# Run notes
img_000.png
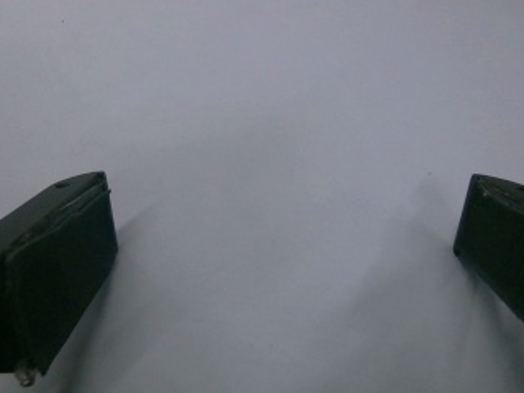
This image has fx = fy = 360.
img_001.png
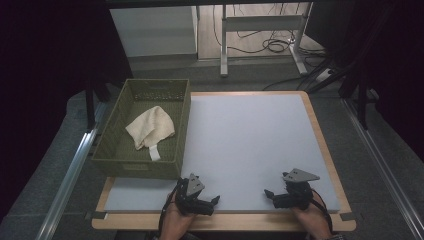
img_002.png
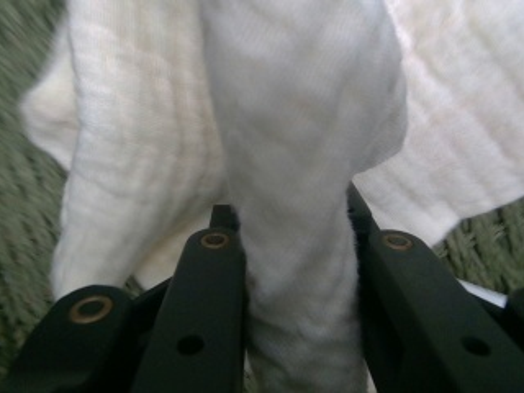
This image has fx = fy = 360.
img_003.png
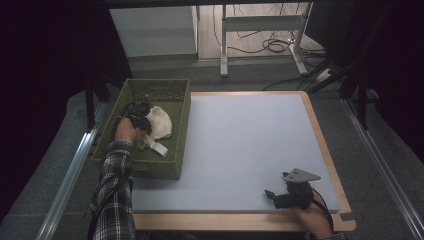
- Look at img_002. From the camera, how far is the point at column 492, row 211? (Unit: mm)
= 120
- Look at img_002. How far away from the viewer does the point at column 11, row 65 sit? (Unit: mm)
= 116
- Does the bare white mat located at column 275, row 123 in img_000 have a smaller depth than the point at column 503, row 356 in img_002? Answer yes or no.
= No
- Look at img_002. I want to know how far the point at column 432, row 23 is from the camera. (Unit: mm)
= 113
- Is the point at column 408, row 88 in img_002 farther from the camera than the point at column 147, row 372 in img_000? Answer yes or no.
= Yes
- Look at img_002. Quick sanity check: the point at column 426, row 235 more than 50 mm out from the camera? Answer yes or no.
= Yes
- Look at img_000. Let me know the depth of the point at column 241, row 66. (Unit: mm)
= 140
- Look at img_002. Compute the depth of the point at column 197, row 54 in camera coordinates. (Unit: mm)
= 98
